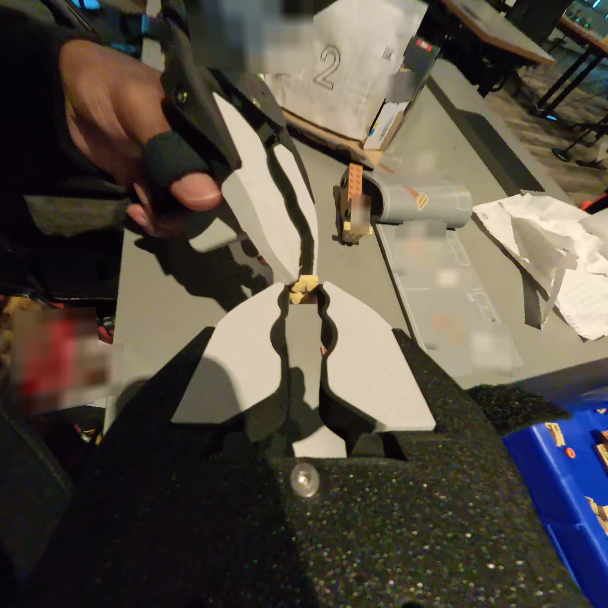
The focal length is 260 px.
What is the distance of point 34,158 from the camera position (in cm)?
19.0

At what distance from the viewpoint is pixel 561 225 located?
0.340 meters

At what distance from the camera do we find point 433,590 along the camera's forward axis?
1.49 inches

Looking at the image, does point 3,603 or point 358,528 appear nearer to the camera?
point 358,528

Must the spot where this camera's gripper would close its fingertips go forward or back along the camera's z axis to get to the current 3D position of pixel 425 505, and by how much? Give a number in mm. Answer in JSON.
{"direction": "back", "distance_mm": 97}

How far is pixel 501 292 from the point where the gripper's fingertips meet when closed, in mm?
302

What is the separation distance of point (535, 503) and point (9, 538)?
319mm

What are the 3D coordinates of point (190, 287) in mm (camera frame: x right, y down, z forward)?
(-95, -14, 213)

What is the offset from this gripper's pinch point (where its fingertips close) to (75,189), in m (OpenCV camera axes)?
(-0.275, -0.129, 0.164)

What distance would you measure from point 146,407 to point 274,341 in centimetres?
4.2

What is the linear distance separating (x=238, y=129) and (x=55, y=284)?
0.212 m

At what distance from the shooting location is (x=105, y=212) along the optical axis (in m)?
0.338

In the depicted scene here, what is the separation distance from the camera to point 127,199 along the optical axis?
0.346m

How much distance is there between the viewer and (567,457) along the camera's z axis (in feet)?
0.753

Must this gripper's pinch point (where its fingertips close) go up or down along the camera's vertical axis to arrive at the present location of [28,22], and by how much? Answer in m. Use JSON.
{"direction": "up", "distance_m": 0.148}

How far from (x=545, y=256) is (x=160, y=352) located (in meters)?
0.451

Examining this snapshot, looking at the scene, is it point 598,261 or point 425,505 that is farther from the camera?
point 598,261

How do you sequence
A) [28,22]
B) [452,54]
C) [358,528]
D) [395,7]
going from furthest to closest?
[452,54] > [395,7] > [28,22] > [358,528]

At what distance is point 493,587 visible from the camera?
38 millimetres

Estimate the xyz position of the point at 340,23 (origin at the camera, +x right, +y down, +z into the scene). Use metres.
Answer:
(0.043, -0.328, 0.299)

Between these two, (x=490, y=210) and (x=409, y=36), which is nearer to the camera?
(x=409, y=36)

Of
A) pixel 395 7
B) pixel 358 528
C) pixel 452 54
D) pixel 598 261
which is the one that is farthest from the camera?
pixel 452 54

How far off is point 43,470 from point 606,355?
553mm

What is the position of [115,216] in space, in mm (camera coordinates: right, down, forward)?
(-254, -118, 344)

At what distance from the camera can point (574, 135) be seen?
355.6cm

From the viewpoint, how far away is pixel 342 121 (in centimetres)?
36.2

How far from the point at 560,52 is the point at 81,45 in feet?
21.924
